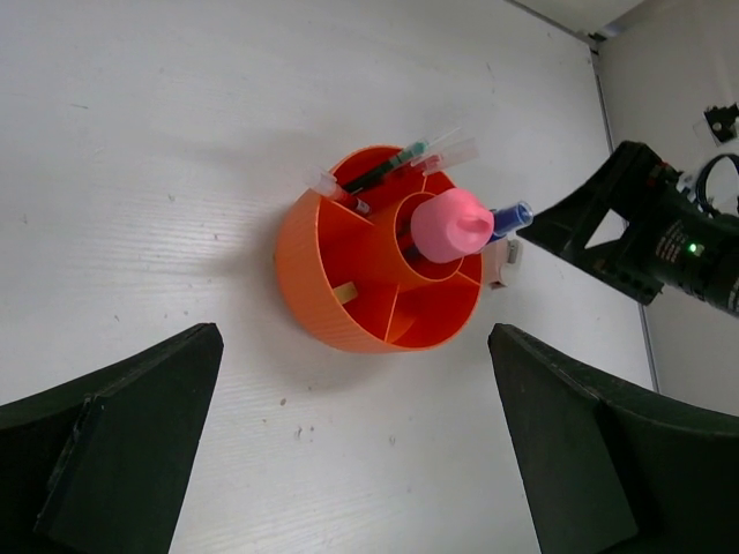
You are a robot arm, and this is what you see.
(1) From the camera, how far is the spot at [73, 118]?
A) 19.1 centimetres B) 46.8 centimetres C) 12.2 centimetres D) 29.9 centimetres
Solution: D)
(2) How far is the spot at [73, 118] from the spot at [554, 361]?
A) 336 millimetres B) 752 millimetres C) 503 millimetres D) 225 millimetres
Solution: A)
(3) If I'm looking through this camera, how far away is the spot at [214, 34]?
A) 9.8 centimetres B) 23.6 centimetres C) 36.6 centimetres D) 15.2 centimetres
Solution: C)
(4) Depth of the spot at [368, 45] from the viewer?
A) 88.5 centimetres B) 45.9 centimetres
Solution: B)
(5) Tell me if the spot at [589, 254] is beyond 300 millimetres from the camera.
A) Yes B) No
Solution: A)
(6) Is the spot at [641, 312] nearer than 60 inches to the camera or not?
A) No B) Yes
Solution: B)
